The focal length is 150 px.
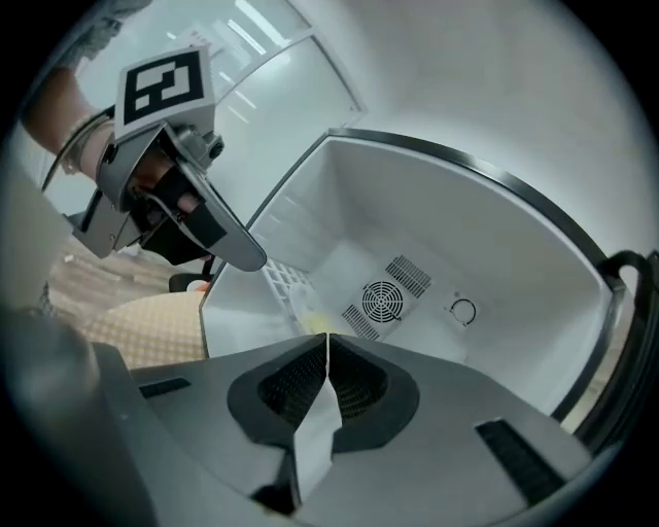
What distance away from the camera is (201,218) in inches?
3.22

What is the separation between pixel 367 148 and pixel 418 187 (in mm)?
81

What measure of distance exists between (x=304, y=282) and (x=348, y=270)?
0.105 metres

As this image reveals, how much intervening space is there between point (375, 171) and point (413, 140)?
68 mm

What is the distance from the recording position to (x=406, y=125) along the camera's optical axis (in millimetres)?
1149

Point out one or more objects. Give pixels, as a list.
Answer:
- plate (302, 308)

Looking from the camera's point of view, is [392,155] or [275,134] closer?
[392,155]

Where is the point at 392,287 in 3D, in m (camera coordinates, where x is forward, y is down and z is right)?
(0.289, 0.054, 0.124)

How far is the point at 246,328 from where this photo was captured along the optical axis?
0.309 metres

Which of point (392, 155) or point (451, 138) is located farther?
point (451, 138)

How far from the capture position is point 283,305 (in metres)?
0.206

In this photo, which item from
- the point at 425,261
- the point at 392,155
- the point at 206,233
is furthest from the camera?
the point at 425,261

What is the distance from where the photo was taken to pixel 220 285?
26.1 cm

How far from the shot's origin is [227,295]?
28.4 cm

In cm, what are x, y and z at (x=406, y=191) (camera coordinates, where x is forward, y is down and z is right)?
(17.8, -8.8, 9.8)

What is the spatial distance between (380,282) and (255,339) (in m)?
0.299

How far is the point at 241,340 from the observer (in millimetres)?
278

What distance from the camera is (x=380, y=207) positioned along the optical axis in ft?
0.914
